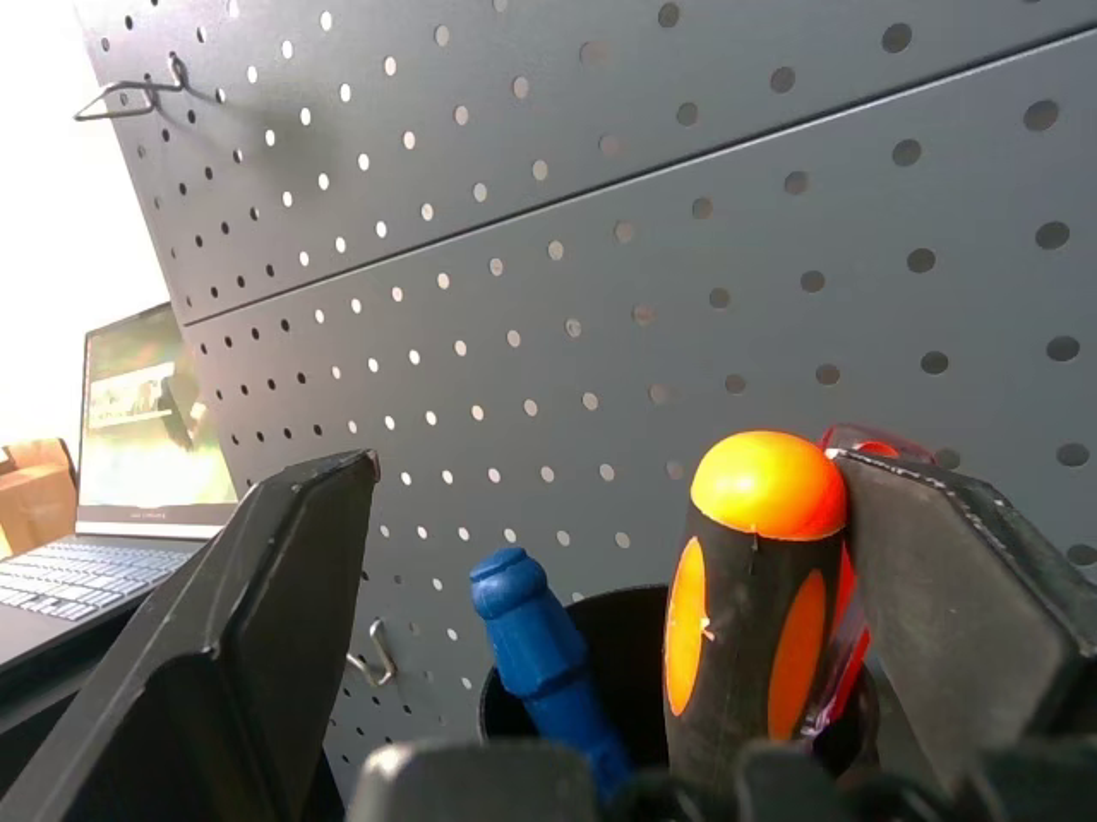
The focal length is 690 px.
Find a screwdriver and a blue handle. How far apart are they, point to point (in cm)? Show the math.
Screwdriver: at (755, 591), depth ≈ 9.8 cm
Blue handle: at (535, 651), depth ≈ 16.4 cm
Difference in the image plane ≈ 4.6 cm
Depth difference = 16.4 - 9.8 = 6.6 cm
Distance = √(difference in the image plane² + depth difference²) = √(4.6² + 6.6²) = 8.0 cm
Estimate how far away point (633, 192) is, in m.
0.225
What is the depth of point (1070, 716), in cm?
6.1
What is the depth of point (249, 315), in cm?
35.2
